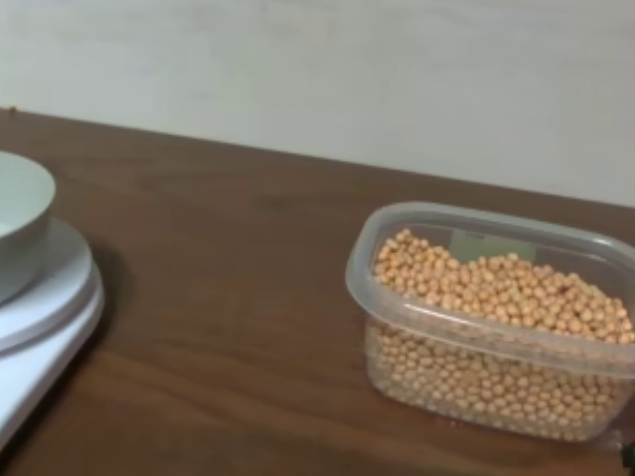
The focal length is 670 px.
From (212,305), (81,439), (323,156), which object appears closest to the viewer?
(81,439)

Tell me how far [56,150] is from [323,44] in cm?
25.5

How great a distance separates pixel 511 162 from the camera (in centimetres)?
60.4

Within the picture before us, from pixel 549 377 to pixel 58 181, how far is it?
40.5cm

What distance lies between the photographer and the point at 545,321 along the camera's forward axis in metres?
0.34

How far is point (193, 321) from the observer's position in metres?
0.40

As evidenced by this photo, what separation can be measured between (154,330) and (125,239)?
108mm

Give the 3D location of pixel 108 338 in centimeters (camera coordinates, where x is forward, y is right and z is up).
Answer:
(37.5, -11.9, -5.7)

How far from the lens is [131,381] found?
347 millimetres

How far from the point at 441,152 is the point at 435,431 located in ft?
1.06

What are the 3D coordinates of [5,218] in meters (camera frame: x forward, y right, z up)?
(0.382, -0.183, 0.012)

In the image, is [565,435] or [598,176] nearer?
[565,435]

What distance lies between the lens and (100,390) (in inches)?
13.39

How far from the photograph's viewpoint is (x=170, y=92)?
2.048 feet

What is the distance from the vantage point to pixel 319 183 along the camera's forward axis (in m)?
0.58

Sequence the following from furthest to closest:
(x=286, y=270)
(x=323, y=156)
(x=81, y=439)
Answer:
1. (x=323, y=156)
2. (x=286, y=270)
3. (x=81, y=439)

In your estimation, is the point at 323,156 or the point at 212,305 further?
the point at 323,156

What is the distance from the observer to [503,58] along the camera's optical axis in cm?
56.4

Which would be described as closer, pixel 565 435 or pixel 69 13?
pixel 565 435

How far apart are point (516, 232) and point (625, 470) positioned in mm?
136

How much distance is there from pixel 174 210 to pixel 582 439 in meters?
0.32

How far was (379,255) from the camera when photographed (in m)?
0.36

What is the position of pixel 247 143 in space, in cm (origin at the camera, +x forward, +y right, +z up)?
(63.7, -6.8, 8.9)
